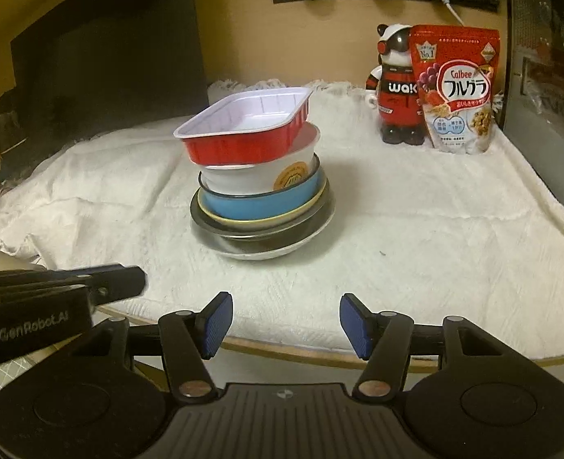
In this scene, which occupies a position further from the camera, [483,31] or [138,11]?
[138,11]

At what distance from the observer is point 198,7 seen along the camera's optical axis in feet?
1.88

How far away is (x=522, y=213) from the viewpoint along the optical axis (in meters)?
0.35

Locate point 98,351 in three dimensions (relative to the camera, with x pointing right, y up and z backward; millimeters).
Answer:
(-52, -35, -69)

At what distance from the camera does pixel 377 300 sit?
300 mm

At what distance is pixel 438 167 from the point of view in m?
0.48

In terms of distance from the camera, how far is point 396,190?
442mm

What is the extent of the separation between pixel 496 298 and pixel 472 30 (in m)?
0.47

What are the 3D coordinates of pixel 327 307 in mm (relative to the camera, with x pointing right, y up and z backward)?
(46, -80, -303)

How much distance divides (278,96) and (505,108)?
1.601ft

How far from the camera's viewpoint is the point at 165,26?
0.51 m

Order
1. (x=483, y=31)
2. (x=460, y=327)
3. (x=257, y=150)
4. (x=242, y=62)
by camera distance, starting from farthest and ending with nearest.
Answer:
(x=242, y=62) → (x=483, y=31) → (x=257, y=150) → (x=460, y=327)

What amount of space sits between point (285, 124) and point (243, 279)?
0.592 ft

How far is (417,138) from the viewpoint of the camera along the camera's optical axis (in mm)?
553

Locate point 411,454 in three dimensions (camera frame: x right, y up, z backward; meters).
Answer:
(0.022, -0.038, -0.037)

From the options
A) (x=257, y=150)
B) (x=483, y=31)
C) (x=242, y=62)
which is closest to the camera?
(x=257, y=150)

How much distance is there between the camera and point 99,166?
1.950 ft

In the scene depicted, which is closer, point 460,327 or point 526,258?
point 460,327

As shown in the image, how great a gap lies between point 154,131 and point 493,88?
0.76 metres

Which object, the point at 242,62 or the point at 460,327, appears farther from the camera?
the point at 242,62

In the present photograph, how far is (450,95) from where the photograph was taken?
1.479 ft

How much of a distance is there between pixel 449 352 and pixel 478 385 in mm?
16

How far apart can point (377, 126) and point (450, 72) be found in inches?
8.23
